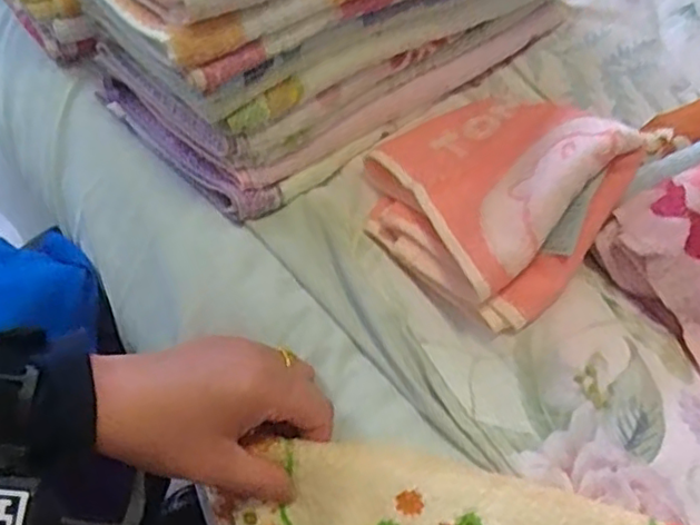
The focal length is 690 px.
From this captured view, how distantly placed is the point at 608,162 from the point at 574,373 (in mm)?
121

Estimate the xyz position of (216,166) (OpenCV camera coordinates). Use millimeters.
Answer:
(-87, -63, 455)

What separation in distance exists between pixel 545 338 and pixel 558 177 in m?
0.09

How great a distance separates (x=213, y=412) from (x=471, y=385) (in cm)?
14.5

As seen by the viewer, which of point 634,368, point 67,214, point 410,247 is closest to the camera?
point 634,368

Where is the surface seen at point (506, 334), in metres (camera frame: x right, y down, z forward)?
(0.093, 0.042, 0.411)

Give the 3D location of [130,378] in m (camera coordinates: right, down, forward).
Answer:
(-0.111, 0.059, 0.352)

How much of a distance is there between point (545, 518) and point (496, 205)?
6.85 inches

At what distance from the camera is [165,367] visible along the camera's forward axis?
1.192 feet

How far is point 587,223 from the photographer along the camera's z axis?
0.40 m

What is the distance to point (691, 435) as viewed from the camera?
1.214 ft

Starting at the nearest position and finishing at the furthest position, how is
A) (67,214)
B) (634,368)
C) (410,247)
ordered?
(634,368) < (410,247) < (67,214)

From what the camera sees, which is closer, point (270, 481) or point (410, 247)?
point (270, 481)

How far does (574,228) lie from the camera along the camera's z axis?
0.40 meters

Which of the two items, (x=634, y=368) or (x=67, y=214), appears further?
(x=67, y=214)

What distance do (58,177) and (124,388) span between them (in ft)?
0.88

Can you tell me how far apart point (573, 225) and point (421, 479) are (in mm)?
169

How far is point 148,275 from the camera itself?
474 mm

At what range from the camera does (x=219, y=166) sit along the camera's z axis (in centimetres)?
45.3

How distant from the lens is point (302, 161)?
1.521 ft

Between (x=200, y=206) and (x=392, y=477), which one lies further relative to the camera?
(x=200, y=206)

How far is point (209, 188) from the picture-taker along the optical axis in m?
0.46

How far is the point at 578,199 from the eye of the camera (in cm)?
40.2
